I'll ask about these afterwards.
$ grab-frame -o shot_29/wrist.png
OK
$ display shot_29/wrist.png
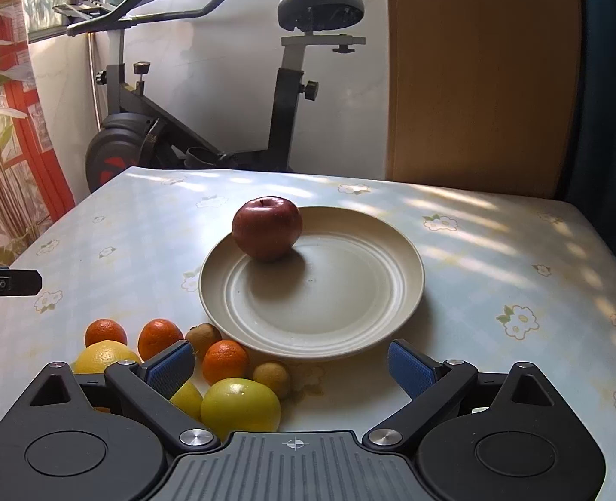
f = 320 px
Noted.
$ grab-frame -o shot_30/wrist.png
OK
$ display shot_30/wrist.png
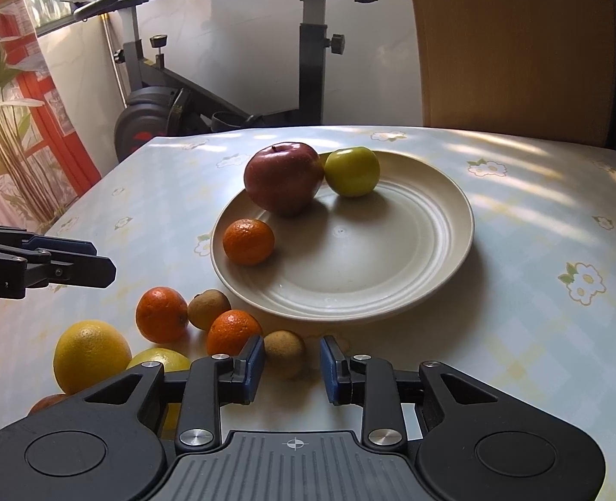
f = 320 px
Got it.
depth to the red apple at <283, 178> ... 245 millimetres.
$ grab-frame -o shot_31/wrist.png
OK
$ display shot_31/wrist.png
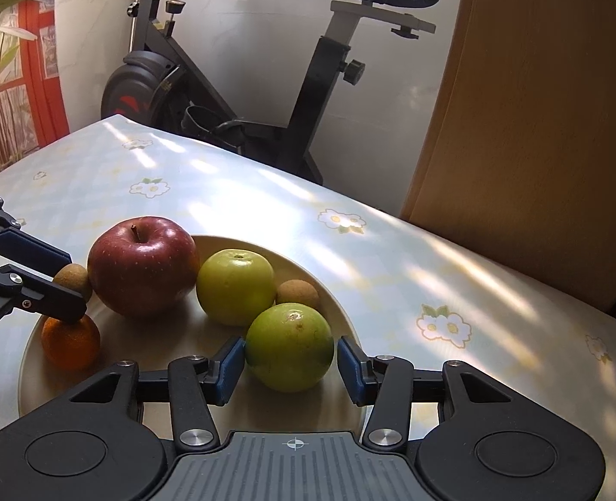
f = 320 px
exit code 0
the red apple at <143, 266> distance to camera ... 152 millimetres.
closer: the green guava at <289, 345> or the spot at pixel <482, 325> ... The green guava at <289, 345>.
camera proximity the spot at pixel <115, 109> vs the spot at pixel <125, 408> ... The spot at pixel <125, 408>.
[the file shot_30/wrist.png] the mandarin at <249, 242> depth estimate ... 226 millimetres.
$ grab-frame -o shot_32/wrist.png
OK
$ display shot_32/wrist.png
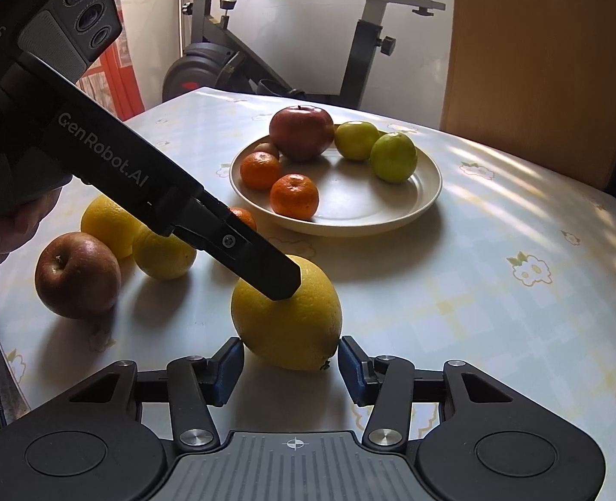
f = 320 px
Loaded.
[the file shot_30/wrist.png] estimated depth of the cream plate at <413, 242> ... 230 millimetres.
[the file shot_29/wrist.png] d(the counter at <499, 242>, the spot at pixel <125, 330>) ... 421 millimetres.
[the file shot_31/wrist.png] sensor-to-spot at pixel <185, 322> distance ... 188 millimetres.
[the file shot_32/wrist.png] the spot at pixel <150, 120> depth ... 503 millimetres.
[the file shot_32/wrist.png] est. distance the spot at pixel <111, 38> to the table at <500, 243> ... 326 millimetres.
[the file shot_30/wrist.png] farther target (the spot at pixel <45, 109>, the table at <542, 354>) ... The spot at pixel <45, 109>.
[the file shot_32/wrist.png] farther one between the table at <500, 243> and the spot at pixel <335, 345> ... The table at <500, 243>.
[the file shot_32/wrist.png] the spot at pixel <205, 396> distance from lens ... 91 millimetres.
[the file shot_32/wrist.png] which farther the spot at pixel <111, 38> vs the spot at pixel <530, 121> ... The spot at pixel <530, 121>.
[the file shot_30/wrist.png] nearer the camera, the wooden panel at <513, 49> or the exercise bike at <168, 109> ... The wooden panel.
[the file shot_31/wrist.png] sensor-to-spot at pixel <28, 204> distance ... 265 millimetres.
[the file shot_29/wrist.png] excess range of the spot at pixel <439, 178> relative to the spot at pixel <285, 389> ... 294 millimetres.
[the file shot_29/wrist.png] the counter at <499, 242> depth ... 340 millimetres.
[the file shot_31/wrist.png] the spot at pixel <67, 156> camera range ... 353 millimetres.
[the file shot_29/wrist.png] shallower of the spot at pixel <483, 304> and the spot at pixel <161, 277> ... The spot at pixel <483, 304>.
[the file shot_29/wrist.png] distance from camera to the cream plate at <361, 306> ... 268 millimetres.
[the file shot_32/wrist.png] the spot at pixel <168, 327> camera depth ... 192 millimetres.
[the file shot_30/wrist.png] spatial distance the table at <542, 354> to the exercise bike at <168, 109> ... 1058 millimetres.
